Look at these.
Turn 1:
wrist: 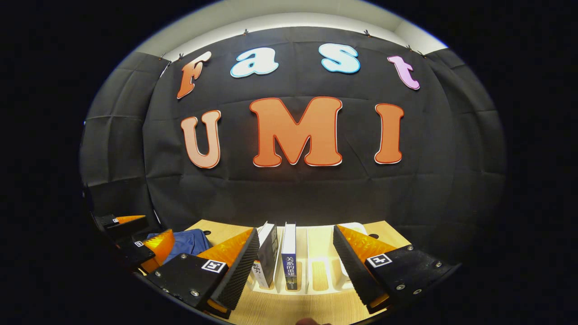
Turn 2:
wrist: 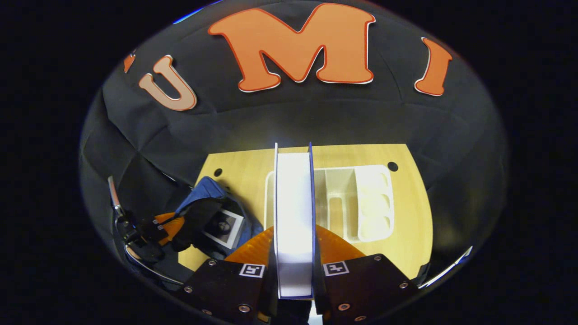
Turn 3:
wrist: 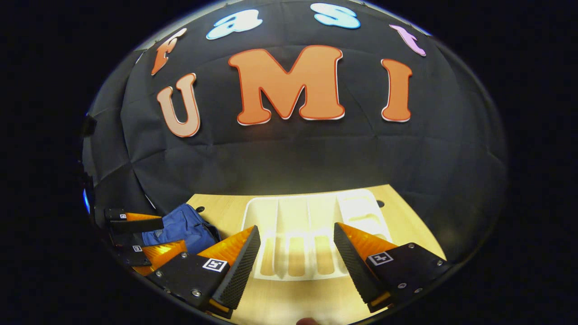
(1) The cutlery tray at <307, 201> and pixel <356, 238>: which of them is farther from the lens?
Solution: cutlery tray at <307, 201>
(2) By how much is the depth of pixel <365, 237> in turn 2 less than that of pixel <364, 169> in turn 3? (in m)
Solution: 0.267
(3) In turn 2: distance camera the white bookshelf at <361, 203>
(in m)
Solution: 0.327
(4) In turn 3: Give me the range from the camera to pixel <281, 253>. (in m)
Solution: 0.378
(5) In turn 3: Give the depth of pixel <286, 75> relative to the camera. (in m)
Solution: 0.370
